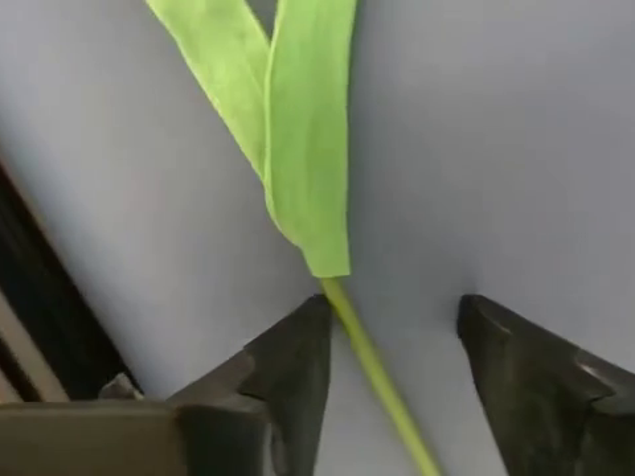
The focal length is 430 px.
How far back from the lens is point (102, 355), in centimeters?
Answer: about 13.1 cm
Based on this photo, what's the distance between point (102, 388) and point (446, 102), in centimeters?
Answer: about 12.4 cm
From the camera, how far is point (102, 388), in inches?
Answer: about 5.2 in
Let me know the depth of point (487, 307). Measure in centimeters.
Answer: about 9.4 cm
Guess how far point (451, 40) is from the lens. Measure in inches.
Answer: about 3.6 in
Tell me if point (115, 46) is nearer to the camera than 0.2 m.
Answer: yes
